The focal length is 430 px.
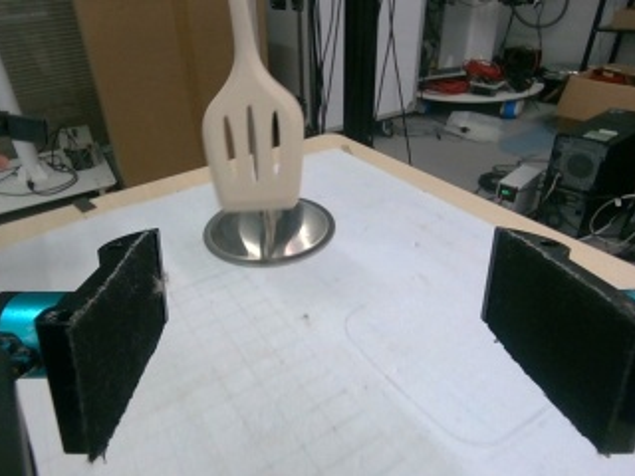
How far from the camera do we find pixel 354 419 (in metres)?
0.28

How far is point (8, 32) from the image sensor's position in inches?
77.90

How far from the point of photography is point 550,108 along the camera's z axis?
9.513 feet

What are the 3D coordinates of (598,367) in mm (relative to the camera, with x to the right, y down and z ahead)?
(43, 20, 70)

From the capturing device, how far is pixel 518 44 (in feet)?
10.54

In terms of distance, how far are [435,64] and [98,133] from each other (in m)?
2.20

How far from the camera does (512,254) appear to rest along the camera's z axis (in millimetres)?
92

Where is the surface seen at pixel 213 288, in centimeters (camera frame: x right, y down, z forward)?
(-9.9, 4.8, 40.2)

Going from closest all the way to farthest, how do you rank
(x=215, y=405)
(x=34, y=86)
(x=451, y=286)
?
(x=215, y=405)
(x=451, y=286)
(x=34, y=86)

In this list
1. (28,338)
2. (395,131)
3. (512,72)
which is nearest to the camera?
(28,338)

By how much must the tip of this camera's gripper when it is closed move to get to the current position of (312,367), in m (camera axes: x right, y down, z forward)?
(-0.003, 0.090, 0.208)

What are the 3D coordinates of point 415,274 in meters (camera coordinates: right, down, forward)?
(0.091, 0.034, 0.414)

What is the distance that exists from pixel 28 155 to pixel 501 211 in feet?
6.78

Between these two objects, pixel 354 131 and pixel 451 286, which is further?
pixel 354 131

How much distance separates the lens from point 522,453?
26.6 centimetres

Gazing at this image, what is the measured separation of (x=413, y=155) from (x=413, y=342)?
82.74 inches

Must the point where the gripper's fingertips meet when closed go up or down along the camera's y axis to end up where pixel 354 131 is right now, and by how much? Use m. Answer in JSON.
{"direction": "up", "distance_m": 0.382}

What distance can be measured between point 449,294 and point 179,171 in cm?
174.8

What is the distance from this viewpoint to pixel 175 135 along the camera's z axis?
6.044 feet

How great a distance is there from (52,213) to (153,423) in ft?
1.39

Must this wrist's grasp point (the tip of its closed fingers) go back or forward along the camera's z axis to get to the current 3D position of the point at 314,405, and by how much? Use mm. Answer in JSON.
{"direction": "forward", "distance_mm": 181}

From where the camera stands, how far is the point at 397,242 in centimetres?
46.0

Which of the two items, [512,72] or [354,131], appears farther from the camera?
[512,72]

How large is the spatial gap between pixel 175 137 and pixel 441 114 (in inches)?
70.43

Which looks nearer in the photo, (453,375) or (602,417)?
(602,417)

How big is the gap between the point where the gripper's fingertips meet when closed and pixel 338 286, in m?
0.29

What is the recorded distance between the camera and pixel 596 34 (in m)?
2.71
